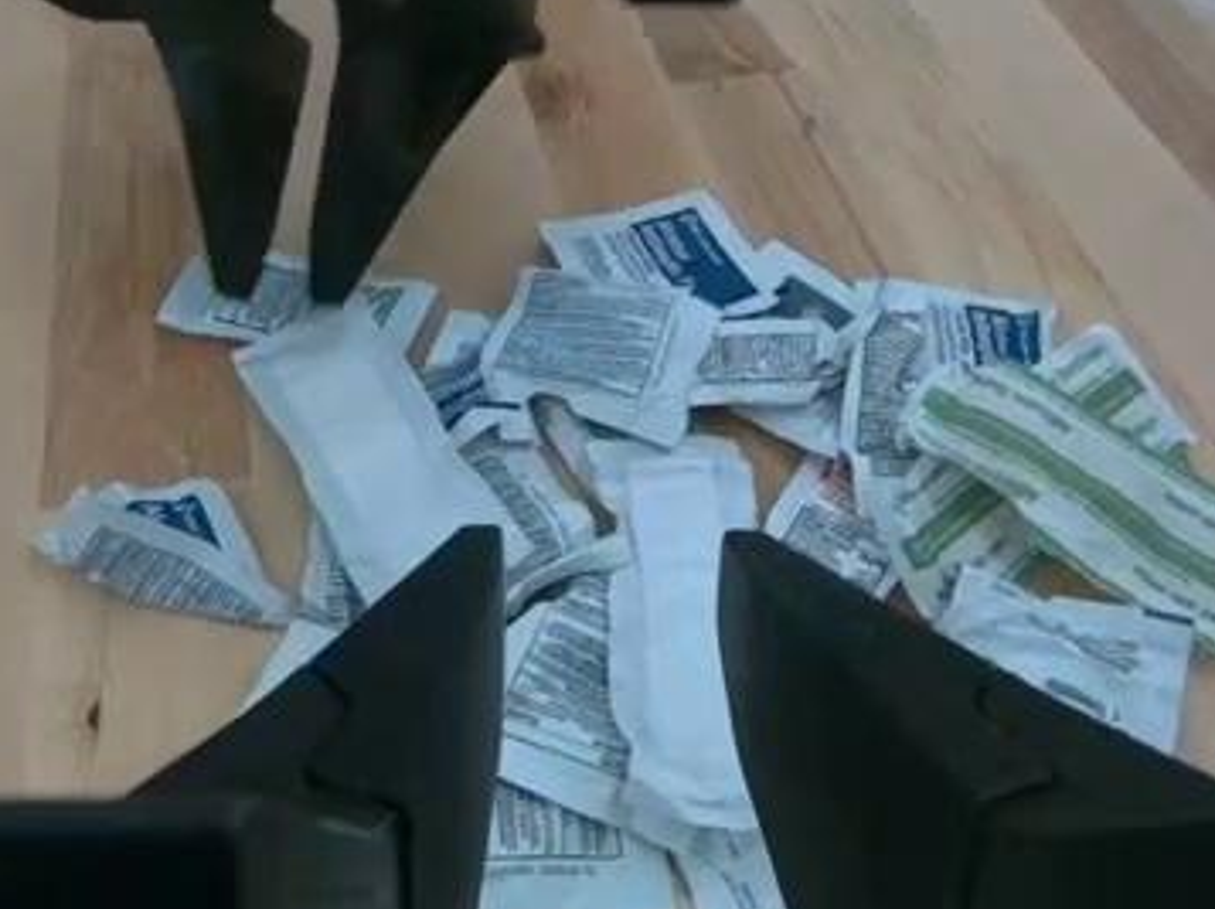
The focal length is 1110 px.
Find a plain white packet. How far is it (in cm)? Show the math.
Position in the image: (1100, 651)
Endpoints: (960, 580), (1182, 691)
Span in the image = sqrt((1182 - 960)**2 + (691 - 580)**2) = 248 px
True span ~ 4.5 cm
Depth = focal length * true span / span in the image = 1110 * 4.5 / 248 = 20.1 cm
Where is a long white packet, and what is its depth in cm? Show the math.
Position in the image: (396, 491)
Endpoints: (308, 492), (437, 422)
Span in the image = sqrt((437 - 308)**2 + (492 - 422)**2) = 147 px
True span ~ 3.2 cm
Depth = focal length * true span / span in the image = 1110 * 3.2 / 147 = 24.2 cm
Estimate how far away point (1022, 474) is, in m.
0.228
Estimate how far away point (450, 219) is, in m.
0.292
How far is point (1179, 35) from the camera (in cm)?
34.2
